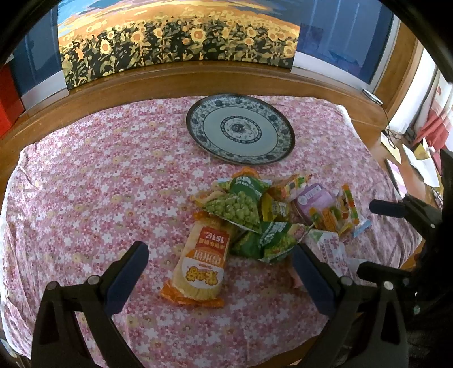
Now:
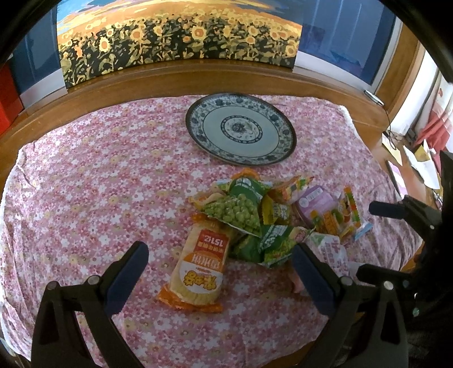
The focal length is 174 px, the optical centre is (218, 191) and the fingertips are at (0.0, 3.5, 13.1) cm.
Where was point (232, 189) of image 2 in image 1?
[232, 187]
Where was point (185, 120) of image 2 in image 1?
[186, 121]
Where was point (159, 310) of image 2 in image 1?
[161, 306]
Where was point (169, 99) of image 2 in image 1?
[169, 100]
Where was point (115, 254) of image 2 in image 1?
[118, 252]
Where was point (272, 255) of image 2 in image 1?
[272, 251]
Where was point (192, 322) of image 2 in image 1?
[194, 317]
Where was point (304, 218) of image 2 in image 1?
[303, 215]
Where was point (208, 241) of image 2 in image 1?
[210, 238]
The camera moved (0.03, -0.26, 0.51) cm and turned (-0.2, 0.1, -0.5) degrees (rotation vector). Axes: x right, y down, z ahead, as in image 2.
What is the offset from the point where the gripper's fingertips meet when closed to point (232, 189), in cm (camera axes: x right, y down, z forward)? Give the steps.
Same point in image 1: (232, 187)
Lens distortion: small
With the camera's turn undone = (232, 187) rotated by (0.2, -0.1, 0.5) degrees = (232, 187)
Parallax in y = 187 − 189 = -2 px, too small to triangulate
Depth by eye ≈ 17.3 cm
Right of the camera = (x − centre x) × depth ÷ focal length = (232 − 218) × 17.3 ÷ 174 = 1.4 cm
Down from the camera = (y − centre y) × depth ÷ focal length = (189 − 191) × 17.3 ÷ 174 = -0.2 cm
Offset = (right, down, depth) − fingertips = (1.4, -0.2, 17.3) − (0.0, 3.5, 13.1) = (1.4, -3.7, 4.2) cm
Between the fingers? no
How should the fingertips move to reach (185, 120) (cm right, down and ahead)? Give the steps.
Same point in image 1: (186, 121)
Lens distortion: small
With the camera's turn undone = (186, 121) rotated by (0.2, -0.1, 0.5) degrees = (186, 120)
Parallax in x = 186 − 185 = 1 px, too small to triangulate
Depth by eye ≈ 24.4 cm
Right of the camera ≈ -5.0 cm
Down from the camera ≈ -10.7 cm
Offset = (right, down, depth) − fingertips = (-5.0, -10.7, 24.4) − (0.0, 3.5, 13.1) = (-5.0, -14.2, 11.3) cm
Between the fingers? no
